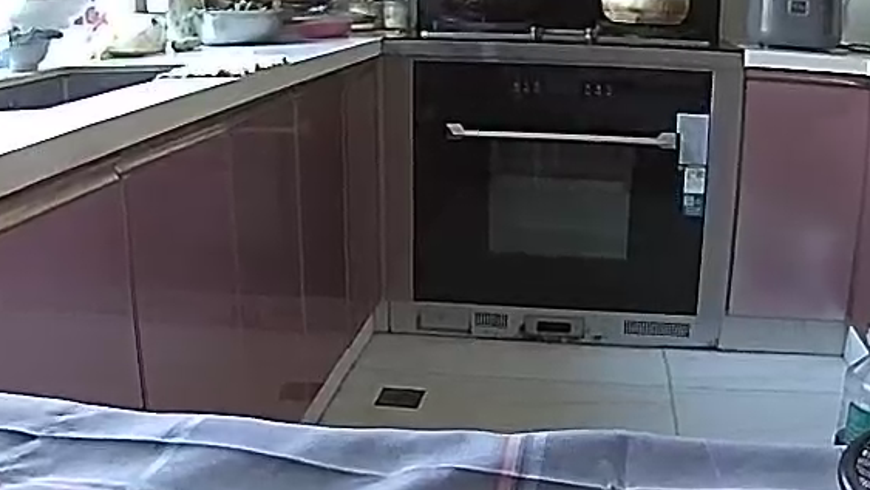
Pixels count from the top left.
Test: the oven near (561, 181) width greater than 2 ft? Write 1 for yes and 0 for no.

1

